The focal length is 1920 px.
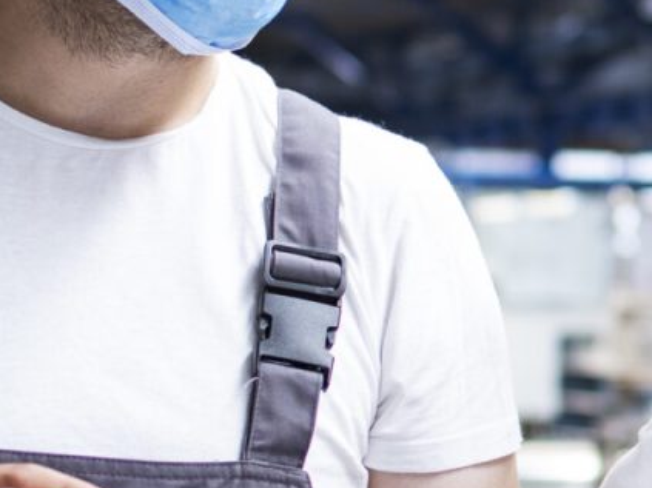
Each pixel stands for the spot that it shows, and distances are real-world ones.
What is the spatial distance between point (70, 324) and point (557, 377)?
6937 mm

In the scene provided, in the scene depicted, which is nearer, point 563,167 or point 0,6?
point 0,6

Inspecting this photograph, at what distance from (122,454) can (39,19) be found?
345mm

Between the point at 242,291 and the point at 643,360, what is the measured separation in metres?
6.56

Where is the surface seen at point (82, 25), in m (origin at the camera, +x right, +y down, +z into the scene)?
(-0.18, -0.17, 1.53)

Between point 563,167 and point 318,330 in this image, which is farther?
point 563,167

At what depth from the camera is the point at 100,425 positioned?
1.50 metres

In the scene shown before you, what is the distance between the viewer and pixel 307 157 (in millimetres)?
1595

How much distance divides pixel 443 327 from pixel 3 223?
0.35 meters

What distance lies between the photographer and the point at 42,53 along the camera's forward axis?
1571 millimetres

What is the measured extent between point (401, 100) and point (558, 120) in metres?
1.85

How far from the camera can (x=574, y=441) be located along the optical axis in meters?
7.54

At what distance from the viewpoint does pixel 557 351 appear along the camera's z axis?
8302mm

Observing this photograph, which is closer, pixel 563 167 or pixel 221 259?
pixel 221 259

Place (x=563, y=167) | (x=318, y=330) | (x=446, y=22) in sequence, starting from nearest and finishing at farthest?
1. (x=318, y=330)
2. (x=446, y=22)
3. (x=563, y=167)

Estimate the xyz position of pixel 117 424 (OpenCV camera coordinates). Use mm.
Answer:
(-150, 135, 1504)

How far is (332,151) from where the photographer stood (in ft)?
5.29

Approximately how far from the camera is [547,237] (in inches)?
340

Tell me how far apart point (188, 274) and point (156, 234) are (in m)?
0.04

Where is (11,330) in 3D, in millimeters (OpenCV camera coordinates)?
(-226, 64, 1514)

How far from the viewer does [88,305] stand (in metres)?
1.53

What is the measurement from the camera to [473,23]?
7241 mm

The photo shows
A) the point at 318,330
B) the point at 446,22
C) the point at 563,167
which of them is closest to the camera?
the point at 318,330
